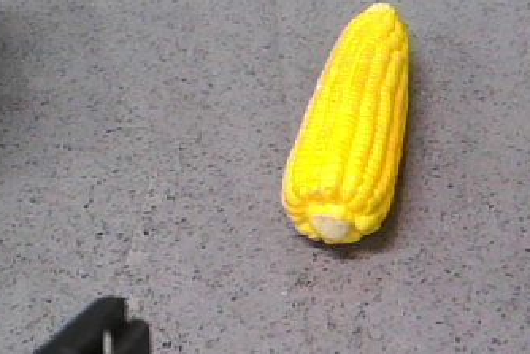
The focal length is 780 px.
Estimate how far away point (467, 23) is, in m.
0.51
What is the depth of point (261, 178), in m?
0.41
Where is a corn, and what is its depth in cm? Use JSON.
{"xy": [340, 178], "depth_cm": 34.0}
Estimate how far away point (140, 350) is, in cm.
11.2
